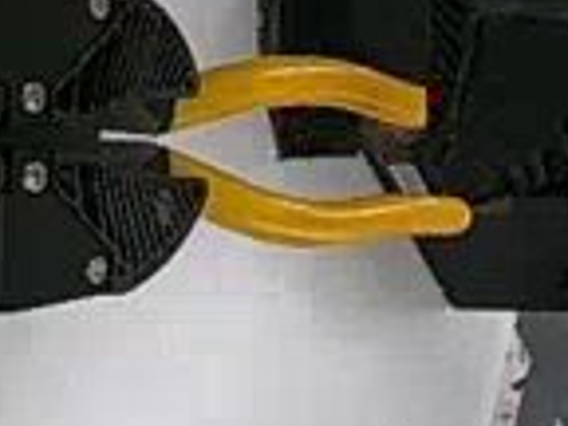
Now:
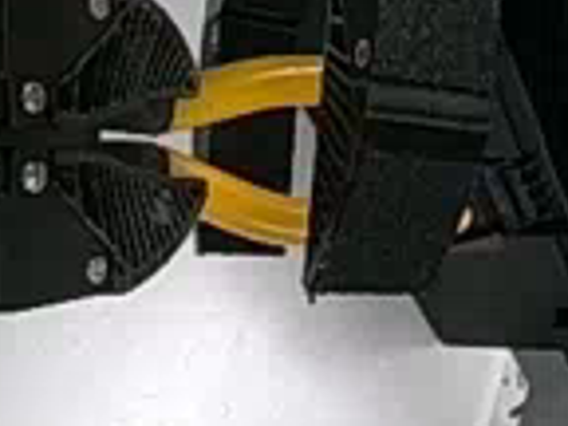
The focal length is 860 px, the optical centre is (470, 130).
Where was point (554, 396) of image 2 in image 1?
[556, 369]
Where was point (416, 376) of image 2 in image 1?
[423, 347]
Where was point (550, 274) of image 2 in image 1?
[559, 232]
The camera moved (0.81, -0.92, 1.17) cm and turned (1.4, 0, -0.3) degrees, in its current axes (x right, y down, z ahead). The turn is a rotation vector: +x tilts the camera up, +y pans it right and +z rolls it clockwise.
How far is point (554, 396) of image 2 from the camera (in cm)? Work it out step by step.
Match in image 1: (556, 369)
Lens distortion: small
Corrected for the turn = (556, 369) rotated by (-1.4, 0, 0.3) degrees = (555, 392)
Disparity in y = 392 − 396 = -4 px, too small to triangulate
Depth by eye ≈ 305.2 cm
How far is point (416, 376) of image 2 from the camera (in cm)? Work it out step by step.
Match in image 1: (423, 347)
Lens distortion: small
Corrected for the turn = (423, 347) rotated by (-1.4, 0, 0.3) degrees = (421, 369)
Disparity in y = 369 − 376 = -7 px, too small to triangulate
Depth by eye ≈ 62.1 cm
